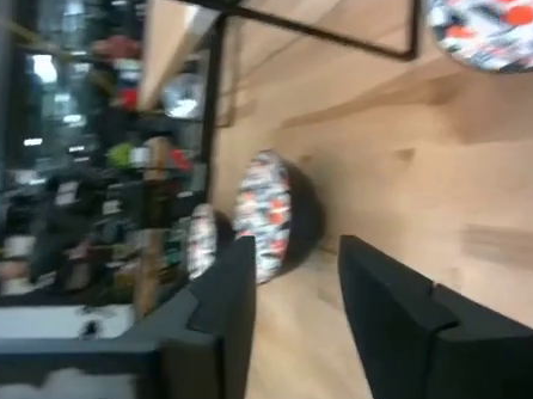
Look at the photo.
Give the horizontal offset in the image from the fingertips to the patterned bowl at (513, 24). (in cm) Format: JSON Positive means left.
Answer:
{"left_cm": -9.9}
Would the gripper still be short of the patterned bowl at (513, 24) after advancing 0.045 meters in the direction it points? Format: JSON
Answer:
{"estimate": true}
